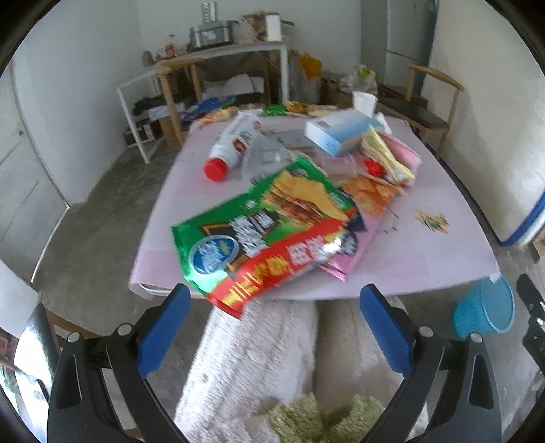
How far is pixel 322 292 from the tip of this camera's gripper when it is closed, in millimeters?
97

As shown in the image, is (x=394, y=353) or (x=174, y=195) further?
(x=174, y=195)

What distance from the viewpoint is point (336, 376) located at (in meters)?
0.204

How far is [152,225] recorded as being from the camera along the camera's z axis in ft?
0.941

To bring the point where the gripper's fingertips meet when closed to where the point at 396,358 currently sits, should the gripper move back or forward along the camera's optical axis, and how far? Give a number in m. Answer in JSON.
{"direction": "back", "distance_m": 0.072}

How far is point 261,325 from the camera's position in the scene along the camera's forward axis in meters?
0.215

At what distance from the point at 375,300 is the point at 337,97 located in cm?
179.6

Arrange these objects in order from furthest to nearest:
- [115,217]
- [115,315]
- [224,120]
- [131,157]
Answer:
[131,157] > [115,217] > [115,315] > [224,120]

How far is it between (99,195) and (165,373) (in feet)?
4.590

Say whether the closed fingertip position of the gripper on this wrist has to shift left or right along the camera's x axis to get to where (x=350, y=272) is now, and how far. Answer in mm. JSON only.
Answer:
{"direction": "right", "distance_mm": 88}

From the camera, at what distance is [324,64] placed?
1.663 metres

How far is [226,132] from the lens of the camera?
350mm

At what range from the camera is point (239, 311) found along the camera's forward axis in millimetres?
205

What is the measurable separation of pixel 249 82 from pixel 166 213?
154.7 cm

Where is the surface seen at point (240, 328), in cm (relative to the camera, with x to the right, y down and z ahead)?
(-3.5, 10.9, 21.1)

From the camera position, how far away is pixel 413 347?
5.4 centimetres

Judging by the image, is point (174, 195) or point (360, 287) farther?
point (174, 195)

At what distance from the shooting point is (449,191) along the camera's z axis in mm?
301

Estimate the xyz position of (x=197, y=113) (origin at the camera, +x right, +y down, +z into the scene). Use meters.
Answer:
(-0.311, -0.481, 0.731)

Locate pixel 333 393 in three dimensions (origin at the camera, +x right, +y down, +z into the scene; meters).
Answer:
(0.073, 0.197, 0.186)

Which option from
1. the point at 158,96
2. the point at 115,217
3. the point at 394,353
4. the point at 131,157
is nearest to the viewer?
the point at 394,353

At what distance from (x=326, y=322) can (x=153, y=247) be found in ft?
0.872

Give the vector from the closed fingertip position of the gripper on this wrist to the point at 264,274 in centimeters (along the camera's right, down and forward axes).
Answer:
(-0.7, 0.7, 5.9)

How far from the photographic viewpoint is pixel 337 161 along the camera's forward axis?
293 mm

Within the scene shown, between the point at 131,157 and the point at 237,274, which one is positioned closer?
the point at 237,274

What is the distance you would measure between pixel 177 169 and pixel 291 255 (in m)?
0.317

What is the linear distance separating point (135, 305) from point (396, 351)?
905 mm
